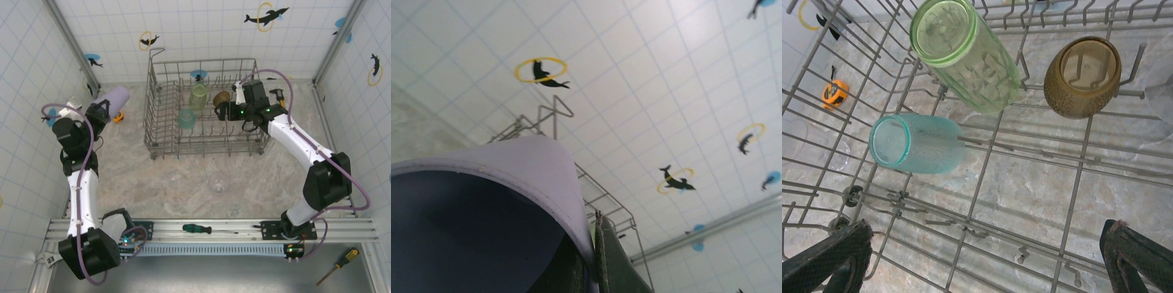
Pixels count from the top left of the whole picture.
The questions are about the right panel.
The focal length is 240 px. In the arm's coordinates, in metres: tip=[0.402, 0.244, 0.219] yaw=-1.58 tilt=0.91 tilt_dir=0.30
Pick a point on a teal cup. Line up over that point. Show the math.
Teal cup: at (916, 144)
Spot straight below the gripper: (1052, 242)
Gap right in the picture ~ -0.108 m
Gap up in the picture ~ 0.092 m
Picture right, in the arm's axes = (cos(yaw), sin(yaw)) = (cos(-1.58), sin(-1.58)) = (-0.009, -1.000)
Picture up, in the arm's axes = (-sin(yaw), cos(yaw)) = (1.000, -0.009)
Move = gap right * picture right + gap up * picture up = -0.108 * (-0.009, -1.000) + 0.092 * (1.000, -0.009) = (0.093, 0.107) m
Target = tip + move = (0.402, 0.244) + (0.093, 0.107) = (0.495, 0.351) m
Length of the move = sqrt(0.093**2 + 0.107**2) = 0.142 m
Already lined up (within 0.02 m)? 0.142 >= 0.02, so no
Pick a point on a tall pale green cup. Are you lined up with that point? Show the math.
Tall pale green cup: at (962, 55)
Spot straight below the gripper: (1052, 242)
Gap right in the picture ~ -0.034 m
Gap up in the picture ~ 0.142 m
Picture right, in the arm's axes = (cos(yaw), sin(yaw)) = (cos(-1.58), sin(-1.58)) = (-0.009, -1.000)
Picture up, in the arm's axes = (-sin(yaw), cos(yaw)) = (1.000, -0.009)
Move = gap right * picture right + gap up * picture up = -0.034 * (-0.009, -1.000) + 0.142 * (1.000, -0.009) = (0.142, 0.033) m
Target = tip + move = (0.402, 0.244) + (0.142, 0.033) = (0.544, 0.277) m
Length of the move = sqrt(0.142**2 + 0.033**2) = 0.146 m
Lined up (within 0.02 m)? 0.146 >= 0.02, so no
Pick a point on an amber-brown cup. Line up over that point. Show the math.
Amber-brown cup: at (1082, 77)
Spot straight below the gripper: (1052, 242)
Gap right in the picture ~ 0.054 m
Gap up in the picture ~ 0.126 m
Picture right, in the arm's axes = (cos(yaw), sin(yaw)) = (cos(-1.58), sin(-1.58)) = (-0.009, -1.000)
Picture up, in the arm's axes = (-sin(yaw), cos(yaw)) = (1.000, -0.009)
Move = gap right * picture right + gap up * picture up = 0.054 * (-0.009, -1.000) + 0.126 * (1.000, -0.009) = (0.126, -0.055) m
Target = tip + move = (0.402, 0.244) + (0.126, -0.055) = (0.528, 0.189) m
Length of the move = sqrt(0.126**2 + (-0.055)**2) = 0.137 m
Already lined up (within 0.02 m)? 0.137 >= 0.02, so no
